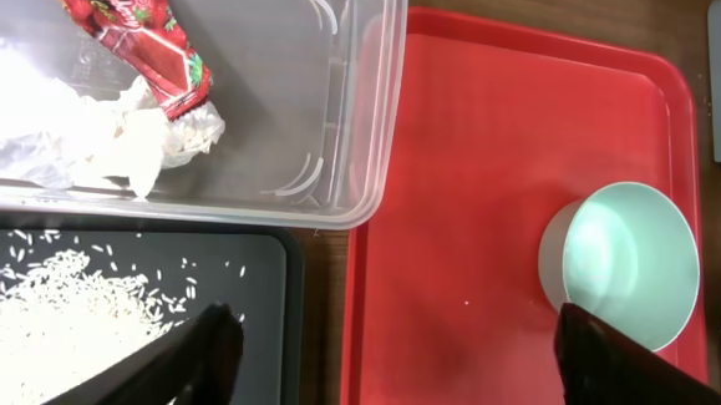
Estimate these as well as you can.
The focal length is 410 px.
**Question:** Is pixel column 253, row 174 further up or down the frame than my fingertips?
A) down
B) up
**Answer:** B

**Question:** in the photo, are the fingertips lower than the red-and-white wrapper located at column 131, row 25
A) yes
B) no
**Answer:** A

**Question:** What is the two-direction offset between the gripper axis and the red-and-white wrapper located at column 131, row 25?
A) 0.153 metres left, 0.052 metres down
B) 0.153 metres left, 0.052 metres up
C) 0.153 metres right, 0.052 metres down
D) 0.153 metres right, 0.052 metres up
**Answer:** B

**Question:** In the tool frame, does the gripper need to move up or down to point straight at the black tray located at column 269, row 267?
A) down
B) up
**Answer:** A

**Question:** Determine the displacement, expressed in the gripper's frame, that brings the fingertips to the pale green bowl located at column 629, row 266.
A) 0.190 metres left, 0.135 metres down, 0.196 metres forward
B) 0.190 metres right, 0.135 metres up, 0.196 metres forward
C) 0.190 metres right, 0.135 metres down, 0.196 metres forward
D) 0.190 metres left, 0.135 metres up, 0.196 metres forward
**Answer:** C

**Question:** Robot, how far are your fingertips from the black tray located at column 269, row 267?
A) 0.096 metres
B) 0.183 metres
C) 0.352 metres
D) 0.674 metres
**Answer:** B

